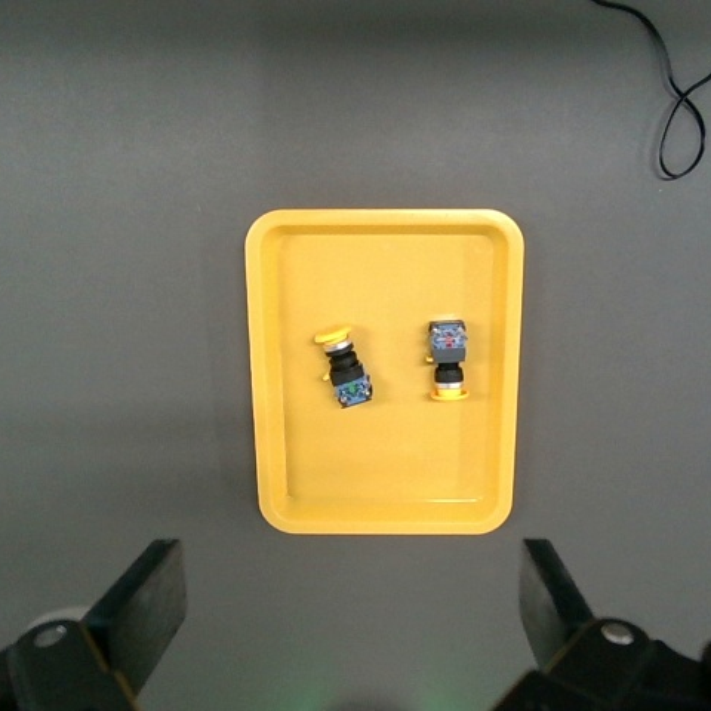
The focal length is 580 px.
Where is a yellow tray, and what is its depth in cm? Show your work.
Pixel: (402, 462)
Opposite edges: (384, 211), (384, 532)
Size in the image = 532 - 211 = 321 px
True size ~ 33.2 cm
Distance from the camera = focal length * true size / size in the image = 580 * 33.2 / 321 = 60.0 cm
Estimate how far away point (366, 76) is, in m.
0.54
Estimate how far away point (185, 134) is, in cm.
55.4
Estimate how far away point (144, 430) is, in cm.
61.8
